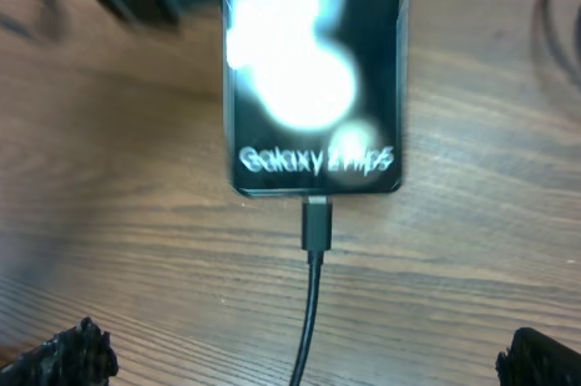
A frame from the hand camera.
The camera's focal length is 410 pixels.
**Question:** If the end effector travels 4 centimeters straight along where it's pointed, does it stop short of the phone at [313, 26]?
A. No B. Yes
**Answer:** B. Yes

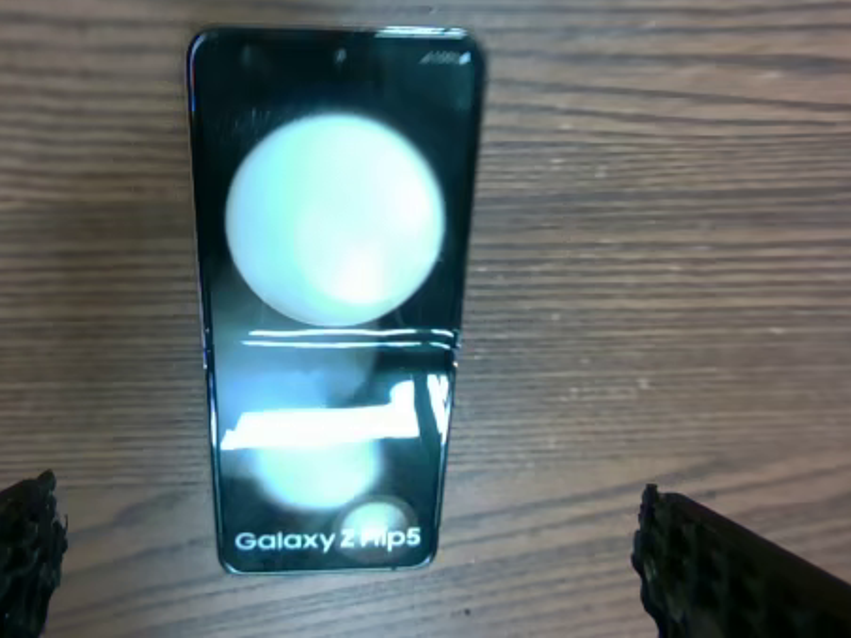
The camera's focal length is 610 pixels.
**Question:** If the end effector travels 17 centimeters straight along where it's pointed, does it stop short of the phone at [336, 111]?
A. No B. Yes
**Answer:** A. No

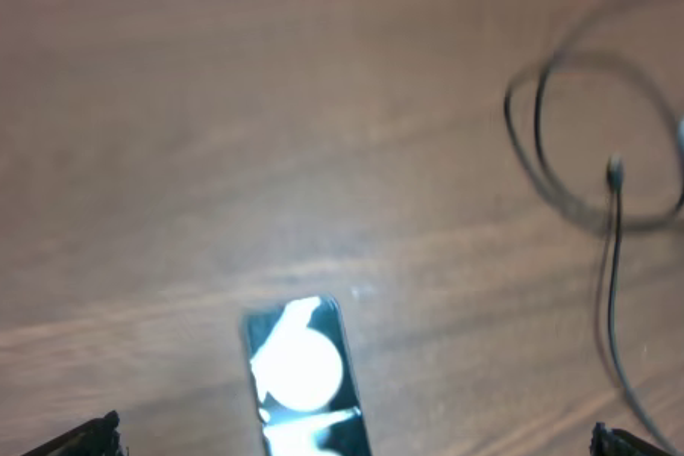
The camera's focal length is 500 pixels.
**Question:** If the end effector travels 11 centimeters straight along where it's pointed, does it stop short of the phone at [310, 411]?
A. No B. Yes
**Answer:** B. Yes

